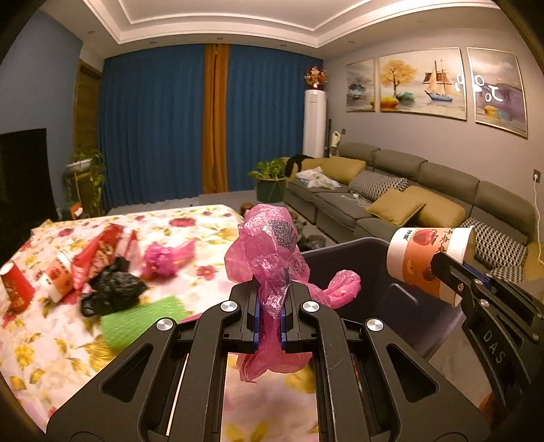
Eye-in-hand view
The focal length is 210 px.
Operator: Pixel (392, 231) farther than pixel (265, 243) by?
Robot: Depth-wise, pixel (392, 231) exceeds pixel (265, 243) by 1.15 meters.
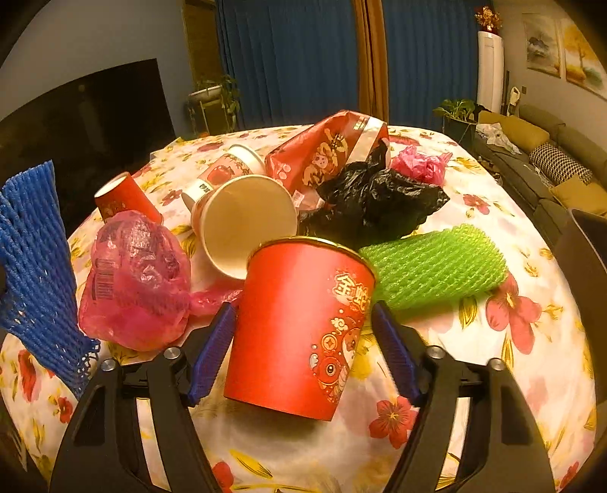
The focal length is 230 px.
Operator: Pixel (423, 110) farther than pixel (470, 257) by?
Robot: Depth-wise, pixel (423, 110) exceeds pixel (470, 257) by 2.12 meters.
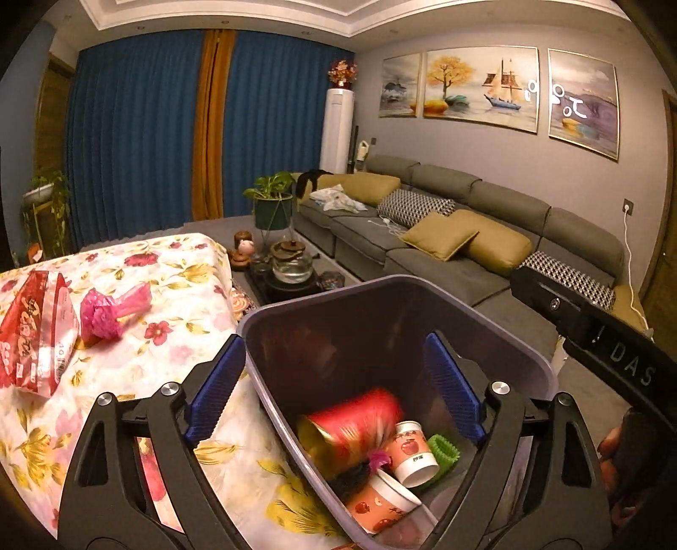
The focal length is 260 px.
Operator: Pixel (304, 134) farther than pixel (459, 340) by?
Robot: Depth-wise, pixel (304, 134) exceeds pixel (459, 340) by 2.59 meters.
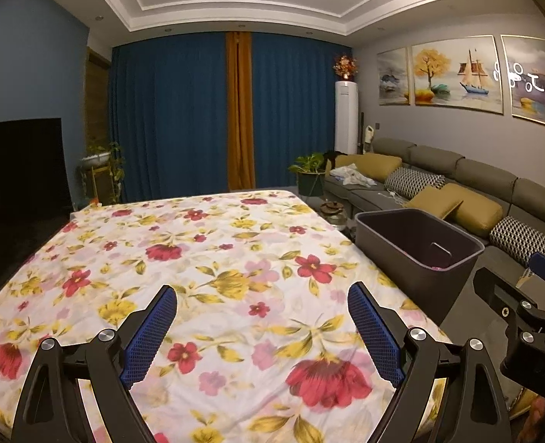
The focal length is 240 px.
Operator: Pixel (413, 110) farther than pixel (292, 296) by?
Robot: Depth-wise, pixel (413, 110) exceeds pixel (292, 296) by 1.86 meters.
